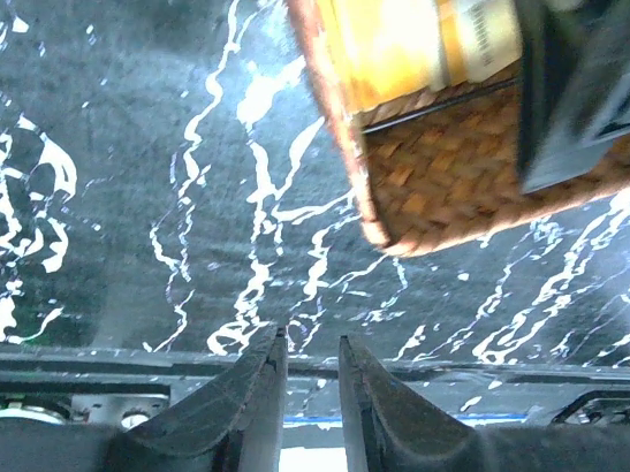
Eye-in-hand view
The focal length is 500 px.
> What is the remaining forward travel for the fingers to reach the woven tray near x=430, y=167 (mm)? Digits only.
69
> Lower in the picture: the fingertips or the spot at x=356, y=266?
the fingertips
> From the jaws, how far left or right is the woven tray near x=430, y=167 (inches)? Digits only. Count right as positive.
+1.7
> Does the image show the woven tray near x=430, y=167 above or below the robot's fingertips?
above
